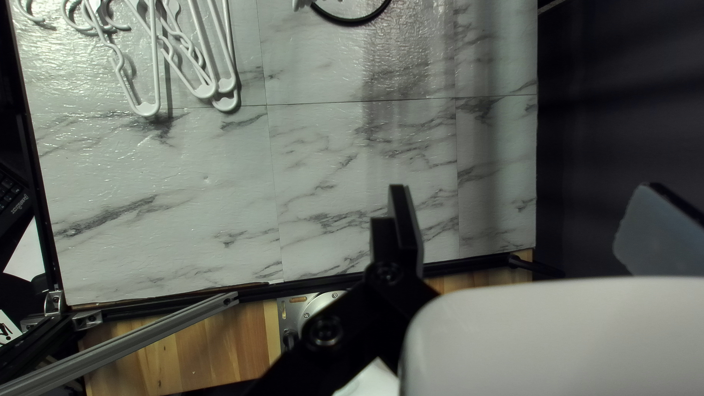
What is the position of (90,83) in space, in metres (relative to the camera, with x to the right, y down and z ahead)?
(-0.360, -0.162, 0.531)

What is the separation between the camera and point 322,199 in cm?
62.6

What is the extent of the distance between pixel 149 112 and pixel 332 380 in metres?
0.57

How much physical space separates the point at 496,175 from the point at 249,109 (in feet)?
1.42

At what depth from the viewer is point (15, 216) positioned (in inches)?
25.54

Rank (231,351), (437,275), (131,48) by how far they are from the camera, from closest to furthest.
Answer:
(131,48), (231,351), (437,275)

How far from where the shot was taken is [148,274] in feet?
1.91

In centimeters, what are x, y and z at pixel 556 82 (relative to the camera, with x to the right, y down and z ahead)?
(40.9, -24.1, 78.5)

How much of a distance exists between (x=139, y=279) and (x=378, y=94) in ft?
1.52

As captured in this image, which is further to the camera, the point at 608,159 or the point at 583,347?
the point at 608,159

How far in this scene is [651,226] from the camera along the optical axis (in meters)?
0.13

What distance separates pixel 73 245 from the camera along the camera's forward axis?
55.4 cm

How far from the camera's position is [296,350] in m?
0.09

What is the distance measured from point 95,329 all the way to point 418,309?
2.115 feet

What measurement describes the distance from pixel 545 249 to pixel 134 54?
2.894 feet

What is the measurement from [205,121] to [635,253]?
1.819ft

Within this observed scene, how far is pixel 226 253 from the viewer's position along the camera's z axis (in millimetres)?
603

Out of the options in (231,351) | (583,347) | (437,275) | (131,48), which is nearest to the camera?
(583,347)

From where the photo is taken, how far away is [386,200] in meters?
0.65

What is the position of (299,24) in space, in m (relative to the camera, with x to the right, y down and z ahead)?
(-0.081, -0.268, 0.585)

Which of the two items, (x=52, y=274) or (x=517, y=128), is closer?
(x=52, y=274)

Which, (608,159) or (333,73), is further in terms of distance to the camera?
(608,159)

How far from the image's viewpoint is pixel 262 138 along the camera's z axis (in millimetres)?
594
